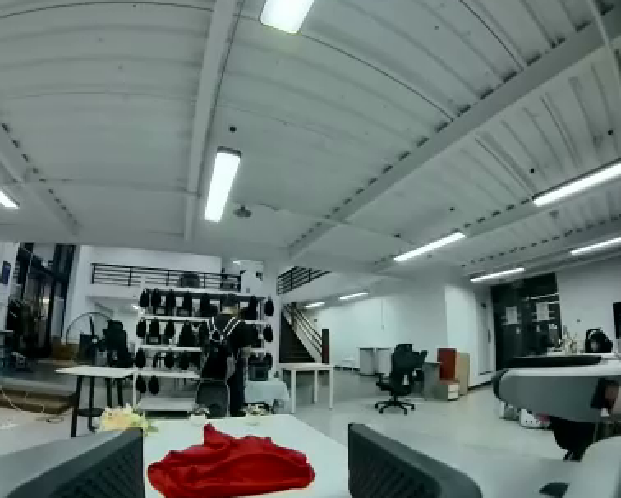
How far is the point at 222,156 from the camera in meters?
1.840

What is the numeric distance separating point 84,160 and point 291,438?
3029 millimetres

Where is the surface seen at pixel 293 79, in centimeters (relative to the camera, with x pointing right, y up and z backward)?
(-7.9, 123.1, -170.6)

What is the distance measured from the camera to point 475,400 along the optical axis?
12.586 ft

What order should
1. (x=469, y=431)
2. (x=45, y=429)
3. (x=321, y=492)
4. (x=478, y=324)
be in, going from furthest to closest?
1. (x=478, y=324)
2. (x=469, y=431)
3. (x=45, y=429)
4. (x=321, y=492)

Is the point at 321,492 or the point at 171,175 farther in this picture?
the point at 171,175

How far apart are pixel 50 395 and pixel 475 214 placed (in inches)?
262.05

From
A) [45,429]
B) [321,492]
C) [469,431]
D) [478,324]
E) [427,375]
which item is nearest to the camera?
[321,492]

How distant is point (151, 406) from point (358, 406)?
3390 mm

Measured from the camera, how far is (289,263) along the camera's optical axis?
4.644 meters

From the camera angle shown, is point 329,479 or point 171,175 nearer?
point 329,479

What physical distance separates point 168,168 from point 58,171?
4.338ft

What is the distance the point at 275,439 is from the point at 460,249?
5.097 metres

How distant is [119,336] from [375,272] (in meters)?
5.118

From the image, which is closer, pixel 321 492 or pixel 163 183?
pixel 321 492

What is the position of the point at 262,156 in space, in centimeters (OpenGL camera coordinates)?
(-45.1, 92.2, -243.1)

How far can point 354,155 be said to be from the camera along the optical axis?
2.511 m

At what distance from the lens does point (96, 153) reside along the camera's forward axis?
1.899 meters

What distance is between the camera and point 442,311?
17.117 feet

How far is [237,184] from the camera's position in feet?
9.189

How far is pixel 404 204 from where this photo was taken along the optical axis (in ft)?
11.031

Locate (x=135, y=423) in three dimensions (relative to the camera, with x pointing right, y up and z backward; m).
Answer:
(-0.534, -0.530, -0.519)

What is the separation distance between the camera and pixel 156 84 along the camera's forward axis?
4.932 feet
